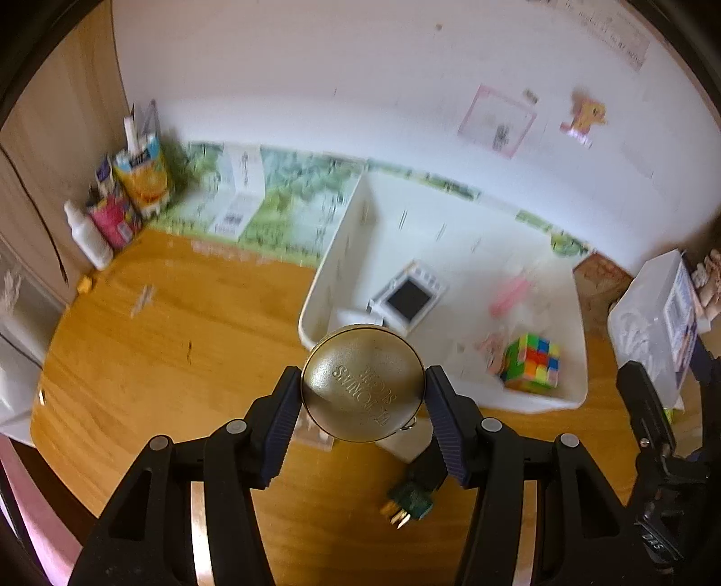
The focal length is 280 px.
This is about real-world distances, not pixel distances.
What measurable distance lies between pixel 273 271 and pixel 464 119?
28.5cm

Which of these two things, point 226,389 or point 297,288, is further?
point 297,288

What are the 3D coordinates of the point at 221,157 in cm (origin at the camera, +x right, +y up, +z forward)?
(-20.8, 21.4, 33.5)

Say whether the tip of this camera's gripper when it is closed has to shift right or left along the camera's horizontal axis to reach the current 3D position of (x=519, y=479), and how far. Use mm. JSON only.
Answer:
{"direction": "right", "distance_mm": 39}

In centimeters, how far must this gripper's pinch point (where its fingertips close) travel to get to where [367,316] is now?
15.5

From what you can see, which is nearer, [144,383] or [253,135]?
[144,383]

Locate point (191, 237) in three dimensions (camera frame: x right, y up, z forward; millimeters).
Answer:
(-247, 93, 341)

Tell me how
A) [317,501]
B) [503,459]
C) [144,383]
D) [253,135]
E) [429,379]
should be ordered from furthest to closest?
1. [253,135]
2. [144,383]
3. [317,501]
4. [429,379]
5. [503,459]

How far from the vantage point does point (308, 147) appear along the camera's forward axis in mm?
306

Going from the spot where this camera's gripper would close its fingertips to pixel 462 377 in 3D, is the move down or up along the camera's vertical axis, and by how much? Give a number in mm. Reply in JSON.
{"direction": "down", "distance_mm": 43}

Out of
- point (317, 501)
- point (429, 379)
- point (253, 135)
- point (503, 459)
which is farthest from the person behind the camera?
point (253, 135)

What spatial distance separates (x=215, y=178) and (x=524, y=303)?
1.699 feet

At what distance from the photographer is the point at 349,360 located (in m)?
0.105

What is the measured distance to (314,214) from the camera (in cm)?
38.3

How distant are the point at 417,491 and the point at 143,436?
292 mm

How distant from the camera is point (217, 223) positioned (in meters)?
0.357

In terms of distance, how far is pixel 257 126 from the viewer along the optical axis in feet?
0.940

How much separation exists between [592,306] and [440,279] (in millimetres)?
325

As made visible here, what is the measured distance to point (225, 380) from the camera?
26.0cm

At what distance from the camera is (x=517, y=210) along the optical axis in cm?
31.0

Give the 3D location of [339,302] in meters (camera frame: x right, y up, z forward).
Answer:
(-0.025, -0.001, 0.318)

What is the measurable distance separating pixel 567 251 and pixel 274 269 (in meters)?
0.421

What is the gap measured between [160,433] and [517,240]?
0.513 m

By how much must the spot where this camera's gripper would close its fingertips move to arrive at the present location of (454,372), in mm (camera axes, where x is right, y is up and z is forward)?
(97, -38, 138)

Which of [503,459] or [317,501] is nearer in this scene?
[503,459]

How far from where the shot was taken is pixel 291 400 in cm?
9.5

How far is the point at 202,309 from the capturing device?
294 millimetres
